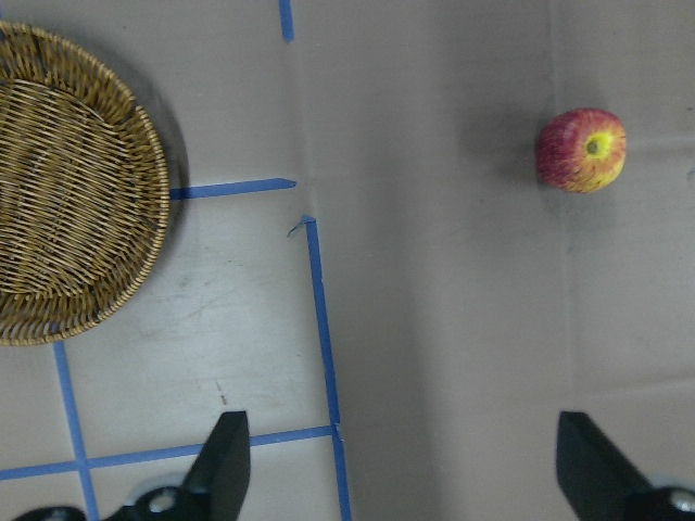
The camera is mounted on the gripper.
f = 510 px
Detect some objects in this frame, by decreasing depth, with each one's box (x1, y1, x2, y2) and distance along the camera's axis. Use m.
1. brown wicker basket: [0, 22, 169, 345]; 0.425 m
2. red apple: [535, 109, 626, 193]; 0.414 m

